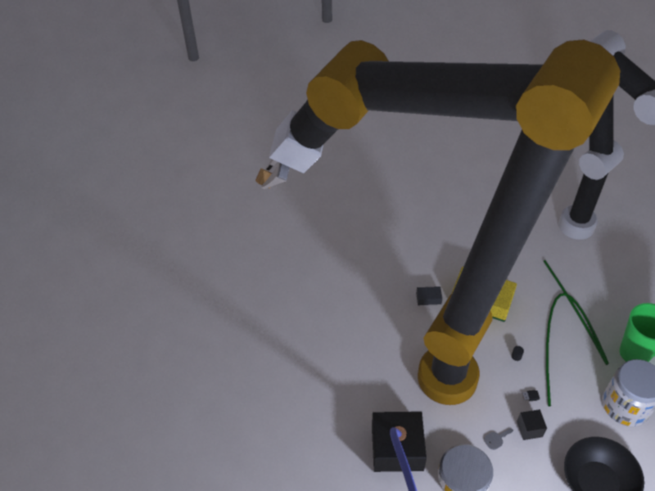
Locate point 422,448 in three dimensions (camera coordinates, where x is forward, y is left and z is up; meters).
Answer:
(1.186, -0.152, -0.322)

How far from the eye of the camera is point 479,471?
118.0 cm

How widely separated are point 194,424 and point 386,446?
33.5 cm

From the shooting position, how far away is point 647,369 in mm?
1222

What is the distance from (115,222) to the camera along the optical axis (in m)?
1.572

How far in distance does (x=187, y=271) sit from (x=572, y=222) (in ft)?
2.563

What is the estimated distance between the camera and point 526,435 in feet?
4.054

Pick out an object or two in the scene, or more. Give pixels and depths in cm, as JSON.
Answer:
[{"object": "block", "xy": [429, 295], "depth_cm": 141.5}]

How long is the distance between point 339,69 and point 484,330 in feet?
1.617

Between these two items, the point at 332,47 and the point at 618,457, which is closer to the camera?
the point at 618,457

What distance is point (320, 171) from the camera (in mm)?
1657

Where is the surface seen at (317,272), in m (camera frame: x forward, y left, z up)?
(1.480, 0.020, -0.053)

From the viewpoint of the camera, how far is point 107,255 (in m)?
1.515

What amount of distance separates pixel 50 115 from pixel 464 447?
48.85 inches

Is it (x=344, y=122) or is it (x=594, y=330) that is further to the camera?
(x=594, y=330)

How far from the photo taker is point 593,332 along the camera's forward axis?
137.4 centimetres

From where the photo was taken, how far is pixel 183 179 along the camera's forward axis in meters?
1.648

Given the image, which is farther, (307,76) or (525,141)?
(307,76)
